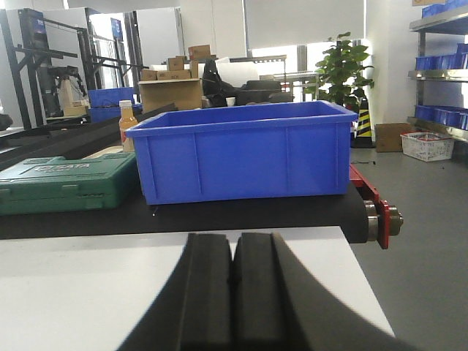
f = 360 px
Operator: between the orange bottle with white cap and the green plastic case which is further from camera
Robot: The orange bottle with white cap.
